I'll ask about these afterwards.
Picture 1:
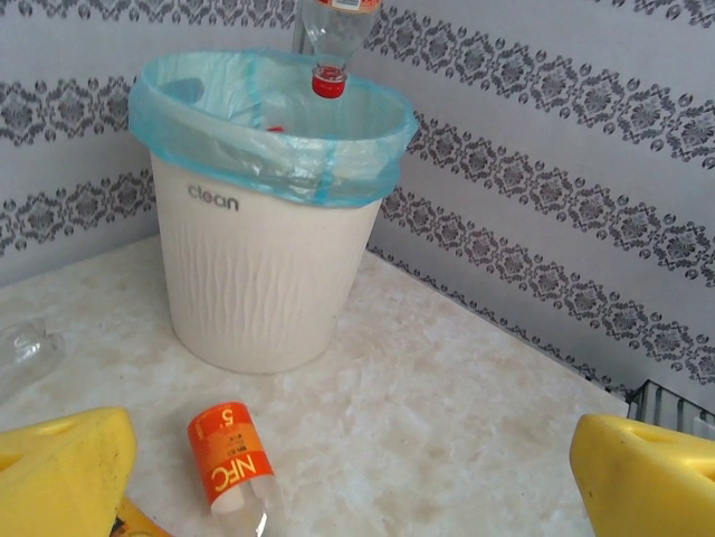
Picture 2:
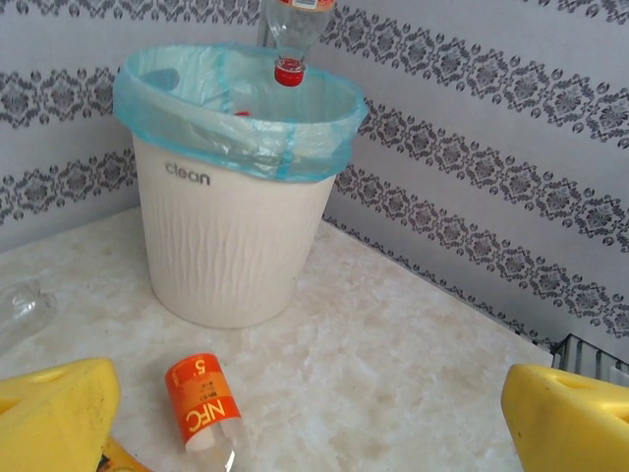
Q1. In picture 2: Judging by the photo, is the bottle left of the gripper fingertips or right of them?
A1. left

